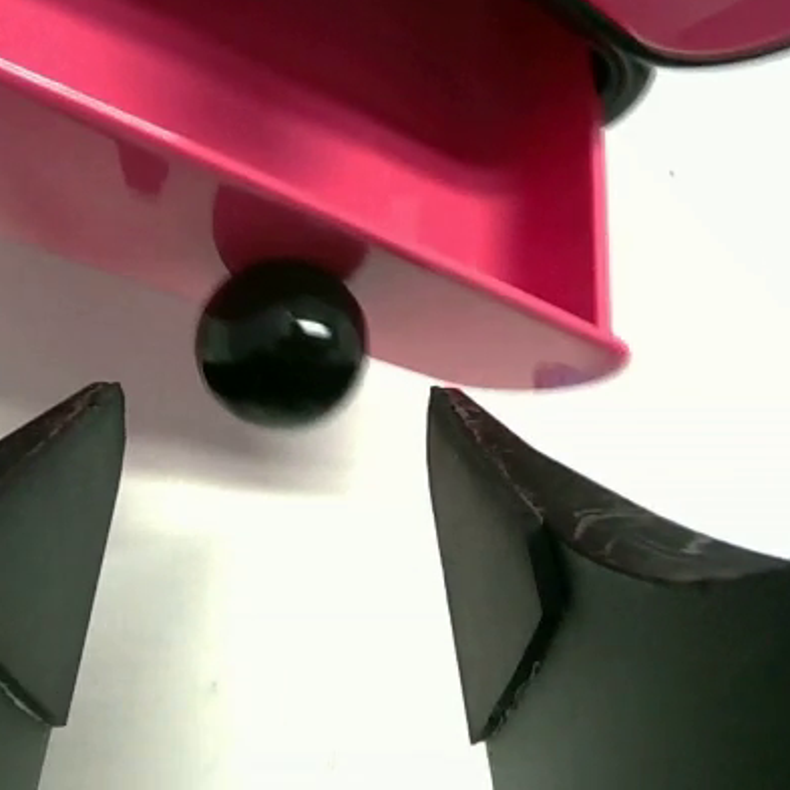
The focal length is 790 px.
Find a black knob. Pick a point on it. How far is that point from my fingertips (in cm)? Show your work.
Where the fingertips would meet: pixel (272, 404), depth ≈ 14.9 cm
Black knob: pixel (282, 328), depth ≈ 13.1 cm
Forward = object depth - fingertip depth = 13.1 - 14.9 = -1.8 cm
Right of the fingertips ≈ 0.2 cm
Down from the fingertips ≈ -1.5 cm
Total distance = sqrt(forward^2 + right^2 + down^2) = sqrt((-1.8)^2 + 0.2^2 + (-1.5)^2) = 2.4 cm
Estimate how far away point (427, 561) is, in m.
0.278
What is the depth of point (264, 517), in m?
0.240
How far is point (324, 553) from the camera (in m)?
0.252
